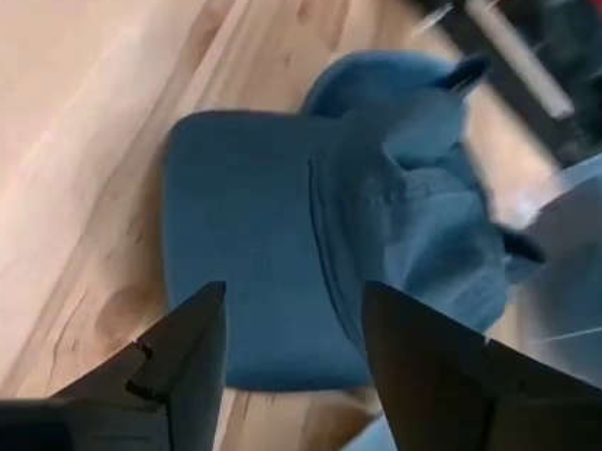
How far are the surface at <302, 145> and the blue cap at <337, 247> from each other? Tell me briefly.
Close to 62 millimetres.
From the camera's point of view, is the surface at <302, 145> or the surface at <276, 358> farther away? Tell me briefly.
The surface at <302, 145> is the more distant one.
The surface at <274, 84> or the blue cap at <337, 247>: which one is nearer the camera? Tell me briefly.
The closer one is the blue cap at <337, 247>.
